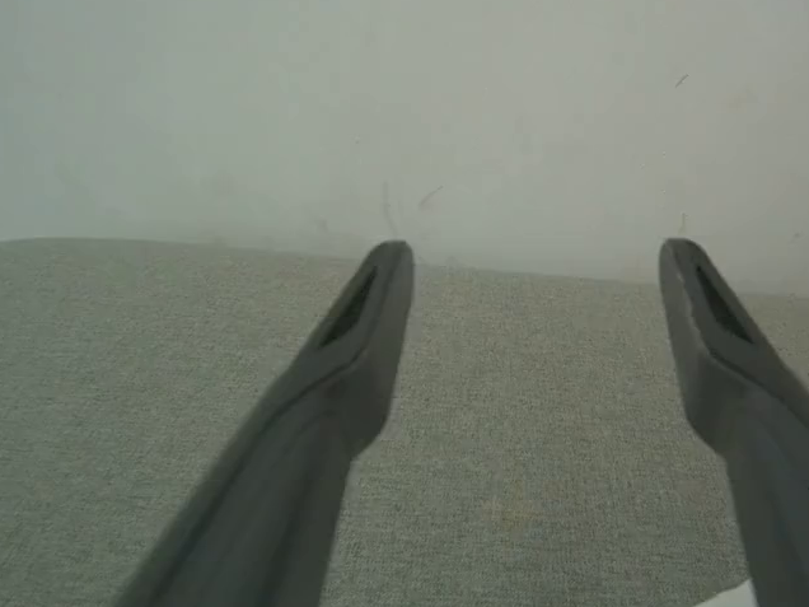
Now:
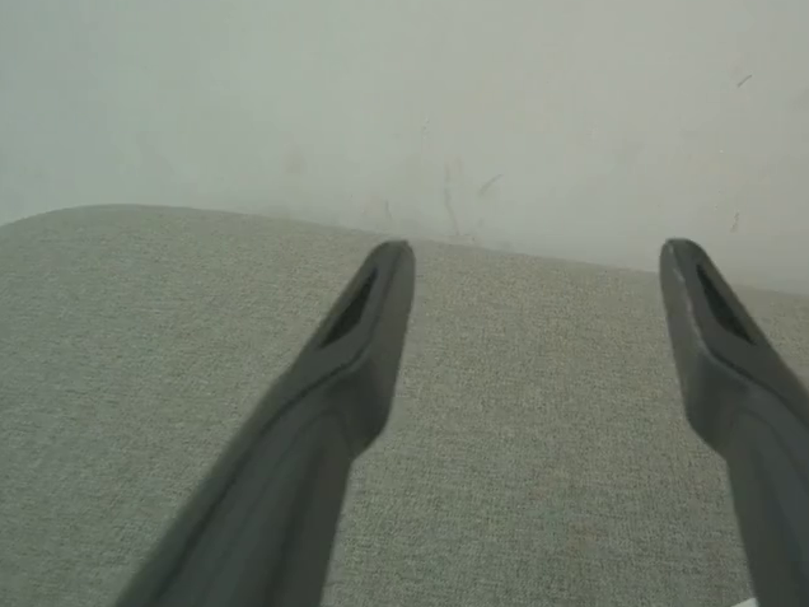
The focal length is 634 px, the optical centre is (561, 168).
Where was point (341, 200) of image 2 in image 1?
[276, 222]
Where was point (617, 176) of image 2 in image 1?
[561, 183]
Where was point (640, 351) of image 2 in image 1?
[580, 366]
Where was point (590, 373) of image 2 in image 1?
[527, 393]
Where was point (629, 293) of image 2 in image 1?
[571, 304]
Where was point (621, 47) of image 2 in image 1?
[557, 52]
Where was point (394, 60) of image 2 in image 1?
[323, 74]
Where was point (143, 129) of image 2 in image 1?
[59, 158]
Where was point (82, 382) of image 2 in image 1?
out of view
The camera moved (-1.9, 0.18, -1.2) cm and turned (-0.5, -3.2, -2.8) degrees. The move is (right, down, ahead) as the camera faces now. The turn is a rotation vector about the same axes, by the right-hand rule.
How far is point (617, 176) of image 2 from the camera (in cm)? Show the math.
Match in image 1: (561, 183)
Lens distortion: small
With the camera's turn undone = (561, 183) rotated by (0.5, 3.2, 2.8) degrees = (596, 178)
Shift in x = 596 - 617 = -21 px
Pixels from centre = 596 - 561 = 35 px
Depth = (focal length * move right - pixels from centre * move ahead) / shift = (634 * (-1.9) - 35 * (-1.2)) / (-21) = (-1204.6 - (-42)) / (-21) = -1162.6 / (-21) = 55.4 cm
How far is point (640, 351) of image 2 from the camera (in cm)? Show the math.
Match in image 1: (580, 366)
Lens distortion: small
With the camera's turn undone = (580, 366) rotated by (0.5, 3.2, 2.8) degrees = (606, 362)
Shift in x = 606 - 640 = -34 px
Pixels from centre = 606 - 561 = 45 px
Depth = (focal length * move right - pixels from centre * move ahead) / shift = (634 * (-1.9) - 45 * (-1.2)) / (-34) = (-1204.6 - (-54)) / (-34) = -1150.6 / (-34) = 33.8 cm
